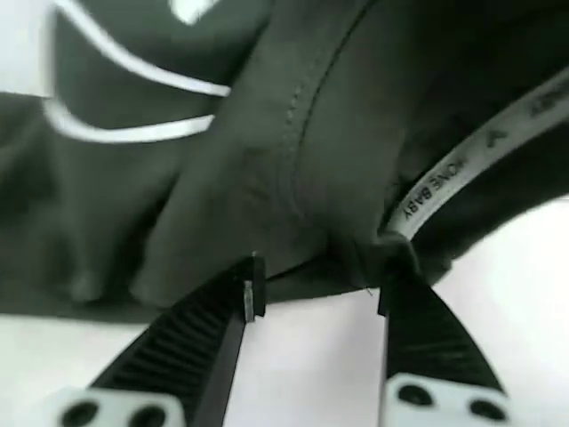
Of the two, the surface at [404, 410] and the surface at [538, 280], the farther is the surface at [538, 280].
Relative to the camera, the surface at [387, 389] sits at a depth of 76 mm.
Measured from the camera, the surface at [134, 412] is 71 mm away.
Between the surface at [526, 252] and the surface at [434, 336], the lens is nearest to the surface at [434, 336].
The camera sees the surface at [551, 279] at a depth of 144 mm.
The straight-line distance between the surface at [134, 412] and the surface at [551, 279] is 142 mm.
